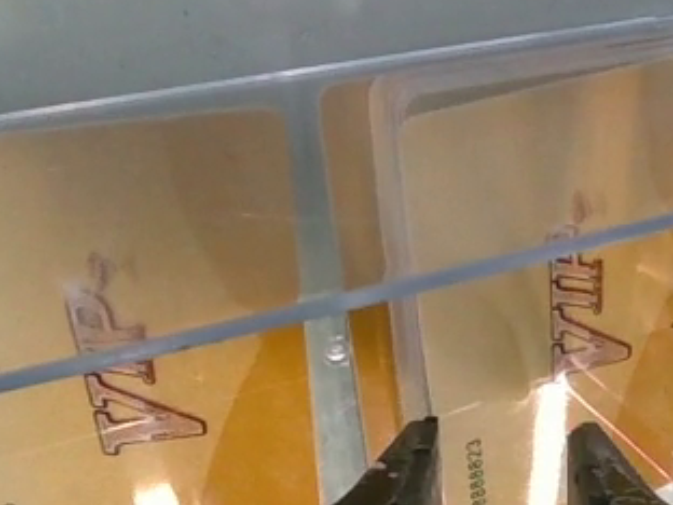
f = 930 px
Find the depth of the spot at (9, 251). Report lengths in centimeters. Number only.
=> 13.6
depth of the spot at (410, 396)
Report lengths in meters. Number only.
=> 0.155
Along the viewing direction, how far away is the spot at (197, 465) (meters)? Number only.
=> 0.156
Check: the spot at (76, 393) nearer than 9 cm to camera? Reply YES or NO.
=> NO.
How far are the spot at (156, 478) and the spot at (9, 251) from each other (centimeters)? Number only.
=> 4.3
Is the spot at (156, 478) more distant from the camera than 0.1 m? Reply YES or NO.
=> YES.
